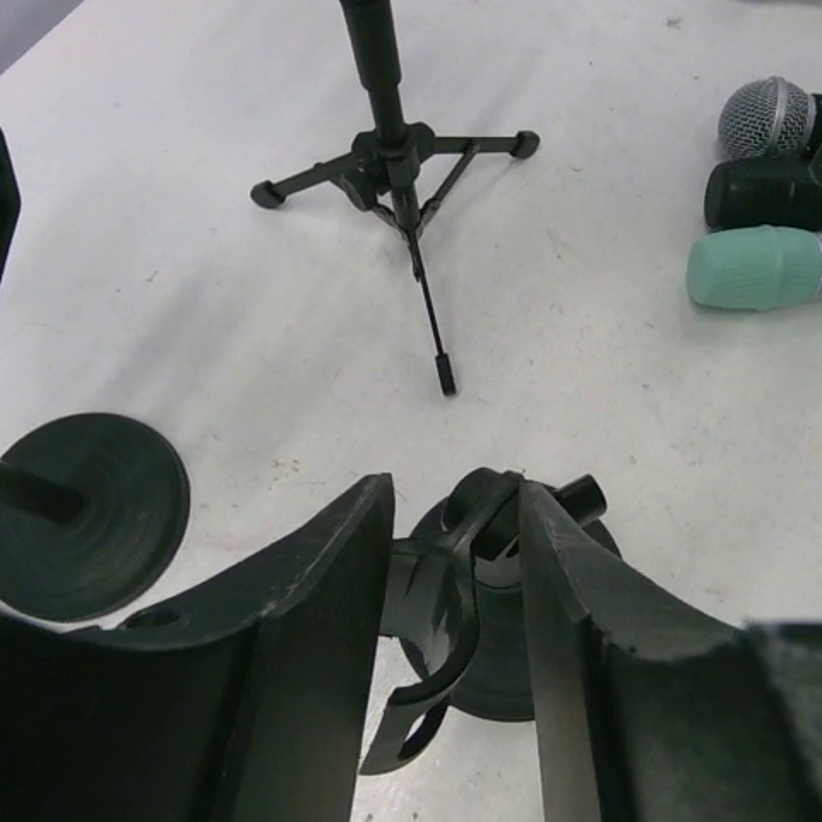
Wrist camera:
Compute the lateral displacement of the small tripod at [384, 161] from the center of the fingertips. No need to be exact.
I'd say 0.04 m to the left.
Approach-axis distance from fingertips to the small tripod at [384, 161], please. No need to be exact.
0.22 m from the fingertips.
